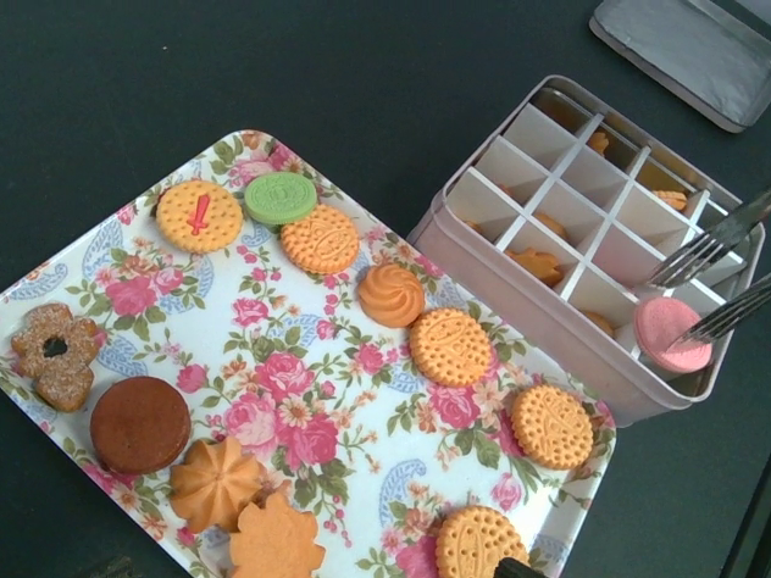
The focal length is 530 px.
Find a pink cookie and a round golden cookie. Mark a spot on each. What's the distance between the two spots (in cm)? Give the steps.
Pink cookie: at (664, 317), depth: about 30.0 cm
Round golden cookie: at (552, 427), depth: about 29.8 cm
Gap across the image: about 9.0 cm
Depth gap = 30.0 - 29.8 = 0.2 cm
Distance = sqrt(gap across the image^2 + depth gap^2) = sqrt(9.0^2 + 0.2^2) = 9.0 cm
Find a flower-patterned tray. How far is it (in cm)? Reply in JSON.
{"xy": [390, 445], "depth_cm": 28.1}
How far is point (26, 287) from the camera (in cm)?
26.3
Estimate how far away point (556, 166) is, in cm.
34.7
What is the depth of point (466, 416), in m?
0.300
